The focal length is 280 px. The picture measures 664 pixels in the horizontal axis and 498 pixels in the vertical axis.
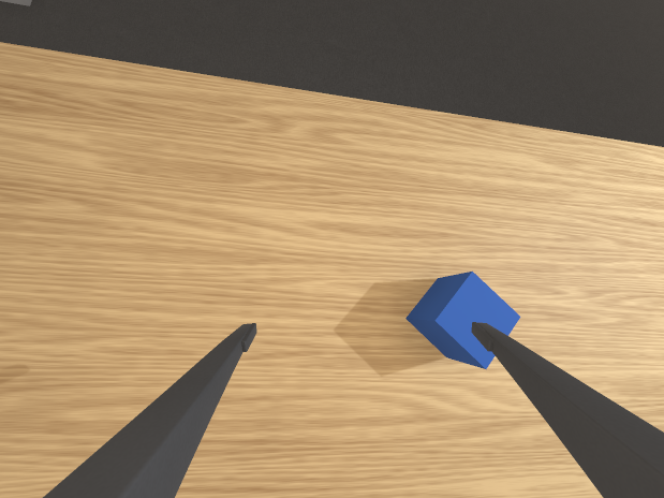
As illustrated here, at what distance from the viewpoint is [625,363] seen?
32.0cm

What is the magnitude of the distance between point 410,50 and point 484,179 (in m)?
1.530

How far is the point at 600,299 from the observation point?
332mm

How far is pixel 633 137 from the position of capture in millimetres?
1642

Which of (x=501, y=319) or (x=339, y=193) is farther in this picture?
(x=339, y=193)

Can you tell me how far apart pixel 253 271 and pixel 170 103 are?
20.0 centimetres

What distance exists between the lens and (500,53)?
1.605 metres

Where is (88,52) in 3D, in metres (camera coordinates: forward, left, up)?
(1.191, 1.050, 0.849)

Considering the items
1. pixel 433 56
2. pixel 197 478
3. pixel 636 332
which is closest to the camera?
pixel 197 478

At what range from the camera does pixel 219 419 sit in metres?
0.240

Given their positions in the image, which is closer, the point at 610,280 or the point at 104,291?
the point at 104,291

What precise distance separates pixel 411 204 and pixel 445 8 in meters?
1.937

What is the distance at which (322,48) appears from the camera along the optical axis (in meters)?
1.402

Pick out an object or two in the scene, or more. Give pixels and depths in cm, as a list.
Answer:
- cube (456, 315): 23.5 cm

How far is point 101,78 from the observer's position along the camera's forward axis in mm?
285

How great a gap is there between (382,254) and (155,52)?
1552 millimetres

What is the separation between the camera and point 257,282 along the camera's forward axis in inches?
10.59

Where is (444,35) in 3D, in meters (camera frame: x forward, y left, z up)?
(1.560, -0.627, 1.186)
